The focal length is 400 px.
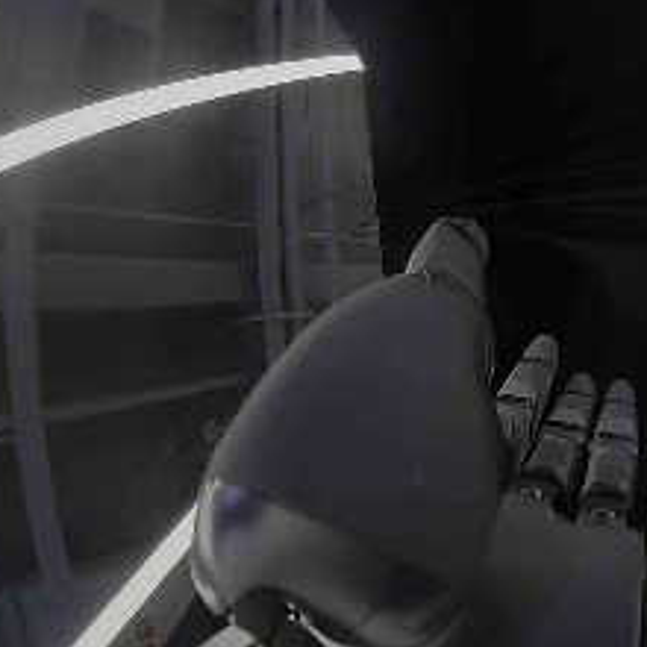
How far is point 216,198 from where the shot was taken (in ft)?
8.56

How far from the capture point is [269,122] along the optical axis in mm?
2433

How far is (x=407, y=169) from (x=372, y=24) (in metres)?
0.47

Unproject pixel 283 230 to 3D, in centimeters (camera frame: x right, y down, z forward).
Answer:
(-25.1, -44.9, 248.4)

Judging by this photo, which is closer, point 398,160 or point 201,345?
point 398,160

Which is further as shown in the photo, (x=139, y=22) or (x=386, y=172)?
(x=139, y=22)

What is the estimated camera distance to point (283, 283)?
2477 mm

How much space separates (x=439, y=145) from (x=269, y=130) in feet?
4.81

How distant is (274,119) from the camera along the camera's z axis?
246.7cm

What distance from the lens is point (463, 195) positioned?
1.22 m

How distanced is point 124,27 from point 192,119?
0.64m

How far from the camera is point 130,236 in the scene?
2.25 meters

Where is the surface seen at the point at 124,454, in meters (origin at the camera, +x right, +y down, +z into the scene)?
(-1.194, 0.630, 2.297)

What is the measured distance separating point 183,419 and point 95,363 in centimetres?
60.7

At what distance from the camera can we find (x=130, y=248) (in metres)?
2.25

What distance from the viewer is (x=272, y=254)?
2.42 metres

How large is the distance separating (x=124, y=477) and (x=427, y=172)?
7.109 ft

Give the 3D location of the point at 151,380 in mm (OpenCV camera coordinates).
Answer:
(-1034, 287, 2371)

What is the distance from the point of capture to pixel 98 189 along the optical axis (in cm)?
214.3

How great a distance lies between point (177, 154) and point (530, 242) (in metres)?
2.20

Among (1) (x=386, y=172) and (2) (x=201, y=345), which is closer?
(1) (x=386, y=172)
